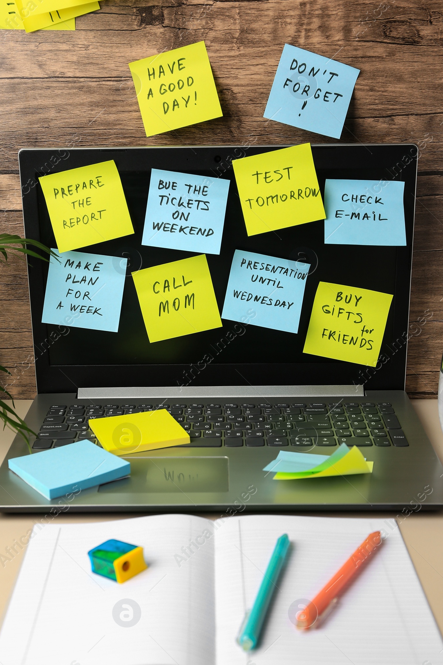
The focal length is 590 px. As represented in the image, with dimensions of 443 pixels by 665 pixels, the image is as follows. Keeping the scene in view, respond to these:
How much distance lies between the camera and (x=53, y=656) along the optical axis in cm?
40

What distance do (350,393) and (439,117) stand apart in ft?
1.34

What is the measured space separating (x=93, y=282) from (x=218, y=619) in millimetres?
517

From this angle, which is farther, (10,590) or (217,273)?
(217,273)

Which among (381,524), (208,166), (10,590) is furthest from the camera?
(208,166)

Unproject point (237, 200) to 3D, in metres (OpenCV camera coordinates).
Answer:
(0.02, -0.18, 0.82)

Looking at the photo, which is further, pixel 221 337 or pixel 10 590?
pixel 221 337

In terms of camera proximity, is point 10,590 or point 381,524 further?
point 381,524

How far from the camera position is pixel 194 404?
81cm

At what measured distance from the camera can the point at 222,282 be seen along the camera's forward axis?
84 centimetres

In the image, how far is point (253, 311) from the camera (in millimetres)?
844

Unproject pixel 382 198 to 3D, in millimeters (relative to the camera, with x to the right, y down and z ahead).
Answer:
(219, -183, 816)

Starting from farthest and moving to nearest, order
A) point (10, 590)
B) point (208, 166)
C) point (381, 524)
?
point (208, 166), point (381, 524), point (10, 590)

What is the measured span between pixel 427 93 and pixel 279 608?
2.34 feet

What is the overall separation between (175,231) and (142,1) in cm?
32

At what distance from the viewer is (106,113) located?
848 millimetres

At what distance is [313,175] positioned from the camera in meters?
0.81

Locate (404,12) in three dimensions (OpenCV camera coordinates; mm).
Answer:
(250, -437, 825)

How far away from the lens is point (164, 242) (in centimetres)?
82

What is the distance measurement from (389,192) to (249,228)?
0.20 meters

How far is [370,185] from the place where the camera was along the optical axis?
32.0 inches

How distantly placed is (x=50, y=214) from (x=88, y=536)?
18.1 inches

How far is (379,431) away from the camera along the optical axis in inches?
28.9
